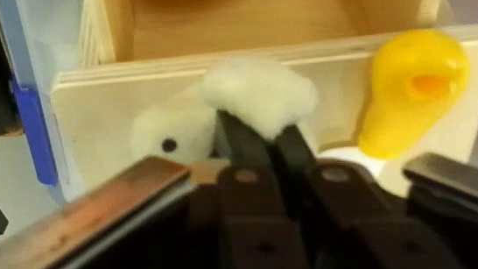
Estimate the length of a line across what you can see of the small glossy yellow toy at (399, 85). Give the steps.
Physical size ≈ 2.8 cm
Edges: (374, 60), (435, 122)
Size in pixels = sqrt((435 - 374)^2 + (122 - 60)^2) = 87 px
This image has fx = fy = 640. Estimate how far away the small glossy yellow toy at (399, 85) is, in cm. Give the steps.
Depth = focal length * physical size / size in pixels = 640 * 2.8 / 87 = 20.6 cm
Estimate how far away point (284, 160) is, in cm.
14.0
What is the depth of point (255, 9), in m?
0.297
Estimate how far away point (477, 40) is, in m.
0.202
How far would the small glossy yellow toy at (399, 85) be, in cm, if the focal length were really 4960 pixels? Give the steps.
Depth = focal length * physical size / size in pixels = 4960 * 2.8 / 87 = 159.6 cm
